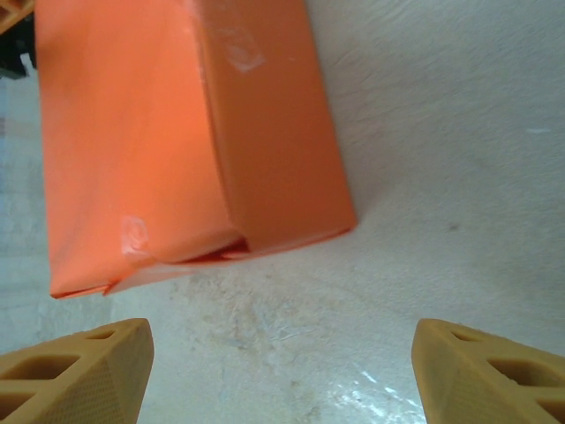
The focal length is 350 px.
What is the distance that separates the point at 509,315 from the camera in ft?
0.36

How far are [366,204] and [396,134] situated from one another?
0.098 feet

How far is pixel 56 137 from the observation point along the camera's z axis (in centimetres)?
17.9

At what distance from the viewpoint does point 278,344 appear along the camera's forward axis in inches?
6.71

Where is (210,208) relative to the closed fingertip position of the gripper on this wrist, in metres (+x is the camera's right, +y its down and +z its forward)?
(-0.021, -0.034, 0.007)

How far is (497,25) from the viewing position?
0.11m

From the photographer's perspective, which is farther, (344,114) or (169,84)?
(344,114)

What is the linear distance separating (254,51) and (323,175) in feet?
0.17

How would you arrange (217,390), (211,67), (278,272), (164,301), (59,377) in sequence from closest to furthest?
(59,377) < (211,67) < (278,272) < (217,390) < (164,301)

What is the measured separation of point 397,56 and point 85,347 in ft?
0.46

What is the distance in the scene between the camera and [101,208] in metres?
0.14

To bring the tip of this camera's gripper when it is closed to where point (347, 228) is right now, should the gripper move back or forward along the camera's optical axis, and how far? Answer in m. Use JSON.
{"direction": "forward", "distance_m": 0.049}

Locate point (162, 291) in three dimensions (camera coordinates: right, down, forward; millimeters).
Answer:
(-82, 57, 242)

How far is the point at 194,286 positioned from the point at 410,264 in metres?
0.14

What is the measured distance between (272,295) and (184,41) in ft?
0.39

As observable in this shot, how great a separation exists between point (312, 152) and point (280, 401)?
0.12m

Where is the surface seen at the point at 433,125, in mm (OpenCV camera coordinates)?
(56, -31, 126)

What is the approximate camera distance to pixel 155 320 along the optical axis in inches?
9.72

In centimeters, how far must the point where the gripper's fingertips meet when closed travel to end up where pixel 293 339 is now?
7.6

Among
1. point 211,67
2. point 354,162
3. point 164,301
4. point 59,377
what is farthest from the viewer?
point 164,301

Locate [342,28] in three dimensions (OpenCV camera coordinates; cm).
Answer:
(2.8, -8.0, 15.3)

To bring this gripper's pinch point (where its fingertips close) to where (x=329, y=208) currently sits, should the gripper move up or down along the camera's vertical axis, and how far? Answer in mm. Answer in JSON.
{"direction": "up", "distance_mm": 35}

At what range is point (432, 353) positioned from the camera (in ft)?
0.28

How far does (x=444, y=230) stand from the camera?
122 mm

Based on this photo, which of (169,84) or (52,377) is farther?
(169,84)

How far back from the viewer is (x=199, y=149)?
0.10 metres

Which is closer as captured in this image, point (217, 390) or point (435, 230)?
point (435, 230)
